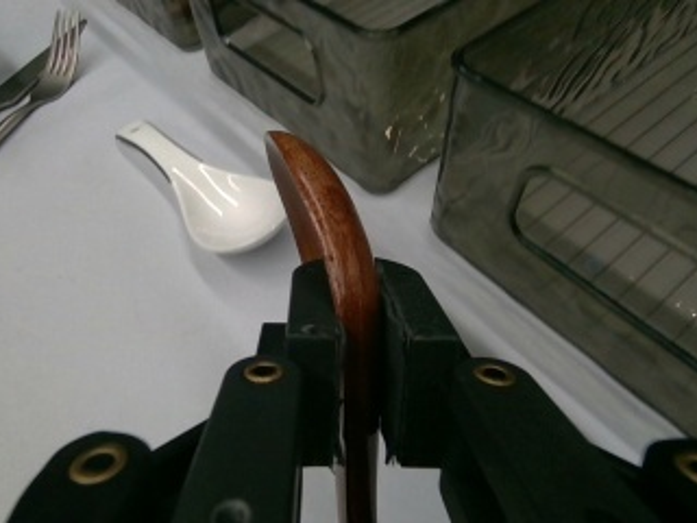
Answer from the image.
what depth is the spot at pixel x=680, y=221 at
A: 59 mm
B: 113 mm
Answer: B
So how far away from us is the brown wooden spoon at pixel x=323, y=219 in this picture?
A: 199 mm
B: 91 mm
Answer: B
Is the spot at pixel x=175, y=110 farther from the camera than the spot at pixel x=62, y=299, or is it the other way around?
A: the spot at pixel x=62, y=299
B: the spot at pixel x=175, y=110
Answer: B
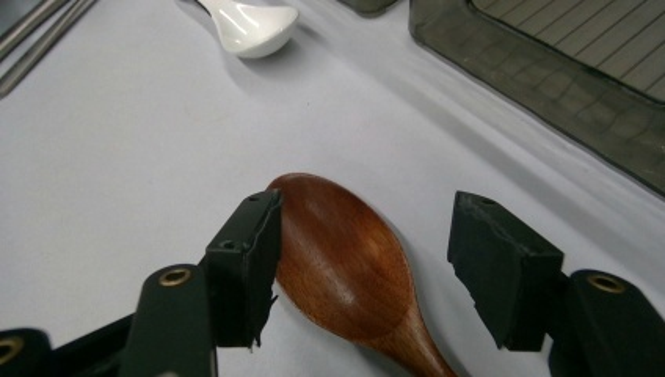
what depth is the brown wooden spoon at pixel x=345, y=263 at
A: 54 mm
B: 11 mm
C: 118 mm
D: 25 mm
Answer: C
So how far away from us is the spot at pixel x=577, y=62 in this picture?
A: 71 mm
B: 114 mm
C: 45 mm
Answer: B
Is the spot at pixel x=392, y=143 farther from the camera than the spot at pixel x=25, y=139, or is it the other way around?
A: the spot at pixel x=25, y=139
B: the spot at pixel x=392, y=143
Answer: A
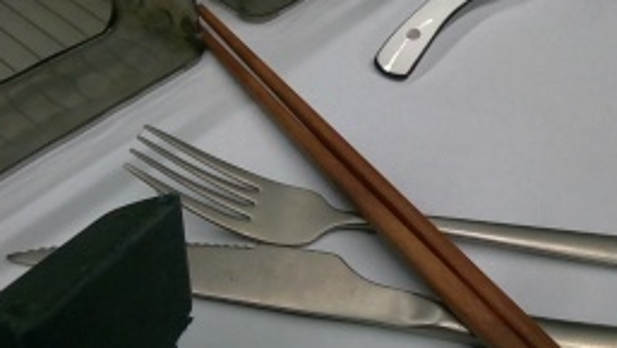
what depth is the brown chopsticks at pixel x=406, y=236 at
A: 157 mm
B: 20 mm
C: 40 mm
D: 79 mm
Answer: A
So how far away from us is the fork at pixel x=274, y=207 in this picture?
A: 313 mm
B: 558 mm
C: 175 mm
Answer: C
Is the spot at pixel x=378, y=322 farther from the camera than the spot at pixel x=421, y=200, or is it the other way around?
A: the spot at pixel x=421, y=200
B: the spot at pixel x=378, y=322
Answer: A
